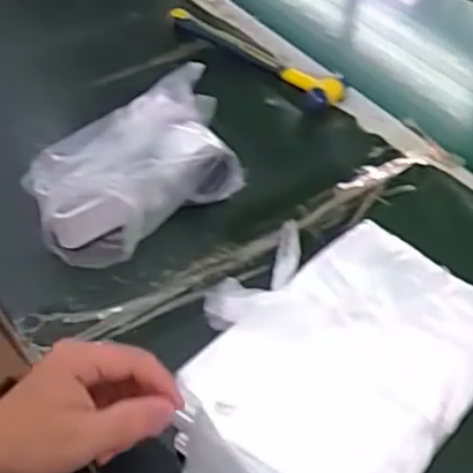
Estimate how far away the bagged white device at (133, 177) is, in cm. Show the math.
Edges: (38, 211), (216, 103)
Physical size ≈ 18.3 cm
Size in the image = √((216 - 38)² + (211 - 103)²) = 208 px
Focal length ≈ 710 px
Distance from the camera = focal length · physical size / size in the image = 710 · 18.3 / 208 = 62.5 cm
